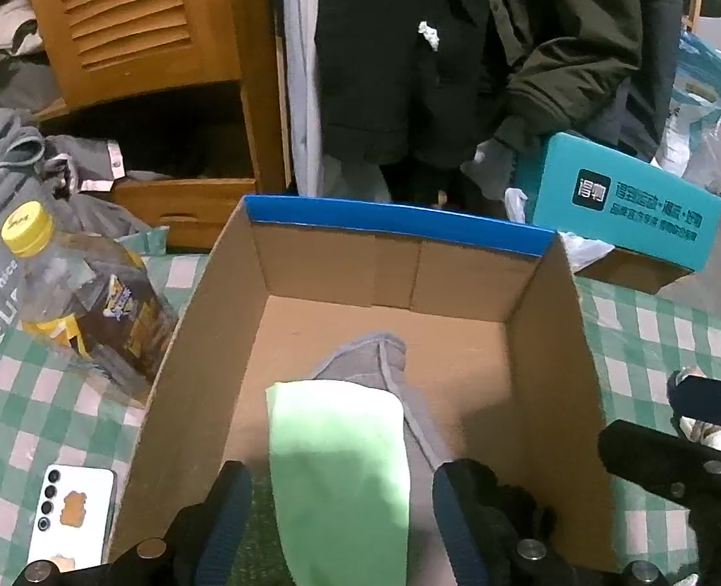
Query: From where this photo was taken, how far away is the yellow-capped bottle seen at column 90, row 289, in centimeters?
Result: Estimated at 19.3 centimeters.
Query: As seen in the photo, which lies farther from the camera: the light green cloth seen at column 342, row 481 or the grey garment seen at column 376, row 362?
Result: Looks like the grey garment.
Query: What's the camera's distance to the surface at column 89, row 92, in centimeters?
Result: 57.1 centimeters or so.
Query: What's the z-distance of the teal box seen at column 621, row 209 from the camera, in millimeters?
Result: About 477 millimeters.
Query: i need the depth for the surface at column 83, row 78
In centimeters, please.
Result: The surface at column 83, row 78 sits about 54.6 centimeters away.
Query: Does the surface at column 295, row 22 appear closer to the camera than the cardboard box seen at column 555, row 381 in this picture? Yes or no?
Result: no
